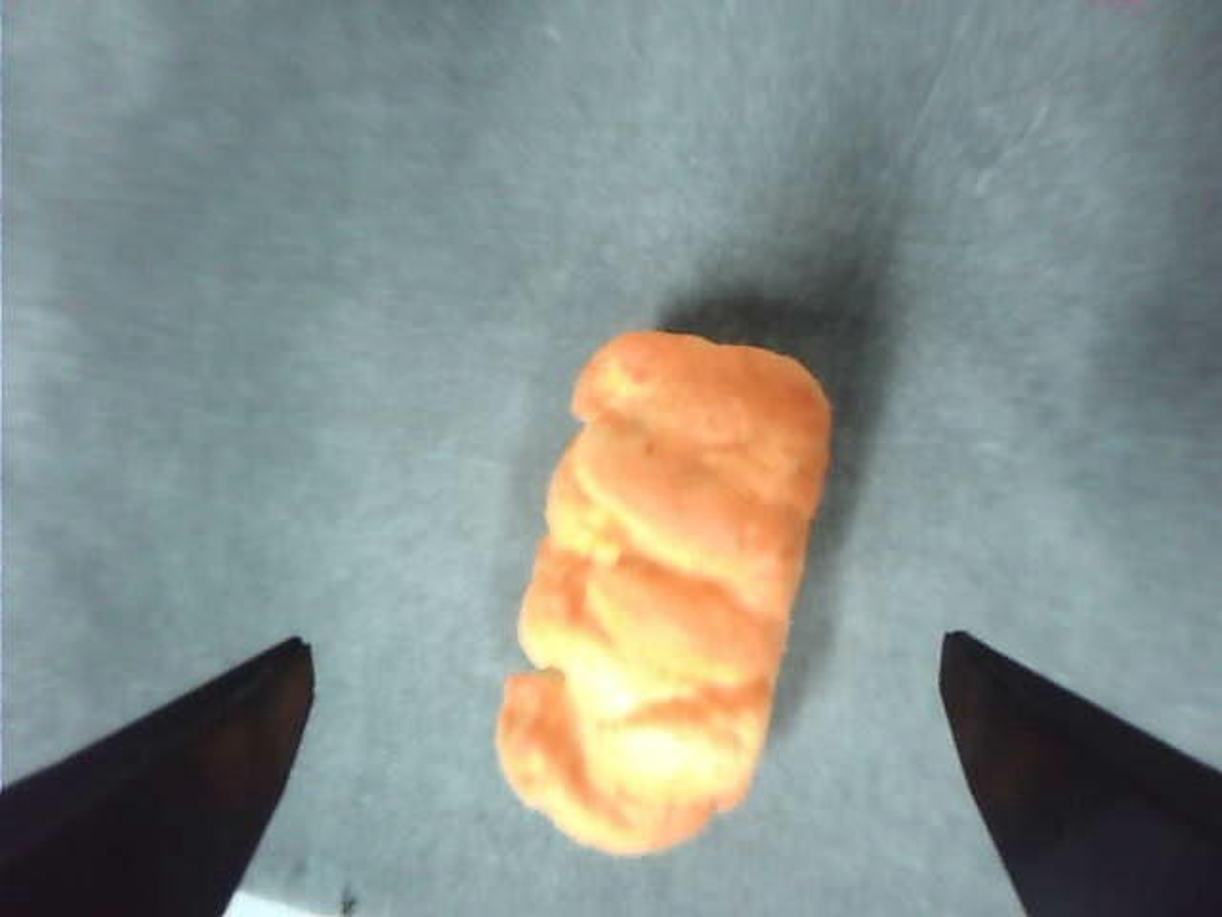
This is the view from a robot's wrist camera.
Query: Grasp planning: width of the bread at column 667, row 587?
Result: approx. 5.3 centimeters
